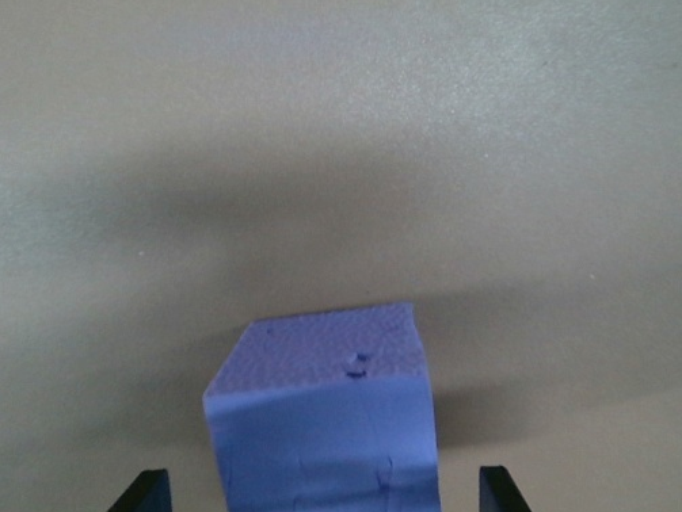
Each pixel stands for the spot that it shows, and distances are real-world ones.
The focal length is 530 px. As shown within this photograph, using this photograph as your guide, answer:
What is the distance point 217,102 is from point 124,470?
5.77 inches

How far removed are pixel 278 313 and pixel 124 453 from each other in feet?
0.282

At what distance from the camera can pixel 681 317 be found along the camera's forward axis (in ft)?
0.600

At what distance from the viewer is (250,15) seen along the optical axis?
0.169 metres

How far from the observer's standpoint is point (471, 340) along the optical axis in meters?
0.188

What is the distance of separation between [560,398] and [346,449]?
99 mm

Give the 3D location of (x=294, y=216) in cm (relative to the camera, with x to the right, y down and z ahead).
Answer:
(-1.6, -1.4, 18.2)

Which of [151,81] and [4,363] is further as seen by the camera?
[4,363]

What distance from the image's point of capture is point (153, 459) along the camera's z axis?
205 mm

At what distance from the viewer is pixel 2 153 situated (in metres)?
0.182

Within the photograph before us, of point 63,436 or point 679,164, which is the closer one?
point 679,164

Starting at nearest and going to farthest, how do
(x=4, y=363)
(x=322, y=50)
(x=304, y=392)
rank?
(x=304, y=392)
(x=322, y=50)
(x=4, y=363)

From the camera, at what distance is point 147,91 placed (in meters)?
0.175

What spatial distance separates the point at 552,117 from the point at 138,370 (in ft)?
0.562

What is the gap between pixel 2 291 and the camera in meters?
0.193

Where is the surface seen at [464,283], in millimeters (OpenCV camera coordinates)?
(44, 10, 184)

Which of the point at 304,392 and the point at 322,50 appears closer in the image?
the point at 304,392

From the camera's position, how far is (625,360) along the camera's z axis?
7.38 inches

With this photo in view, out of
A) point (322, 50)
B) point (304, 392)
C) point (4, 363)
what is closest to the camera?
point (304, 392)

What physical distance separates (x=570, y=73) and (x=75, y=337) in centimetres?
19.5

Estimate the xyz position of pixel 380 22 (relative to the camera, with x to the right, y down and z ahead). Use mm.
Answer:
(12, -73, 167)

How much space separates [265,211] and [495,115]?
0.272 feet

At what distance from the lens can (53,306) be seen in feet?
0.633
